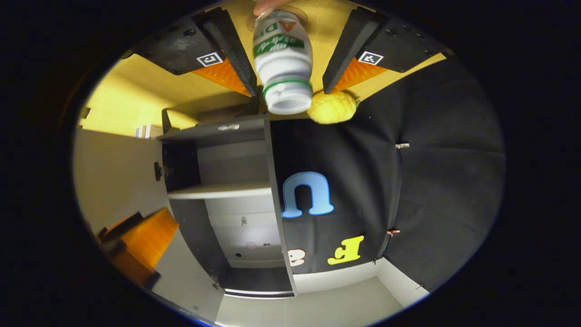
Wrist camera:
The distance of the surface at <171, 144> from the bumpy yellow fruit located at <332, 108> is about 0.573 m.
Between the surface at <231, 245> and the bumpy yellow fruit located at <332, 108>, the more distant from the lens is the surface at <231, 245>.
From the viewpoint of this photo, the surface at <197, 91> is 0.331 m away.
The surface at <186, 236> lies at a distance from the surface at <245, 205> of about 0.327 m.
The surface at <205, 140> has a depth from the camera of 0.468 m.
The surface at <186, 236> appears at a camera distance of 0.360 m.
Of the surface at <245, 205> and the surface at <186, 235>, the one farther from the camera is the surface at <245, 205>.
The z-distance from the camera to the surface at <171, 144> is 0.388 m.
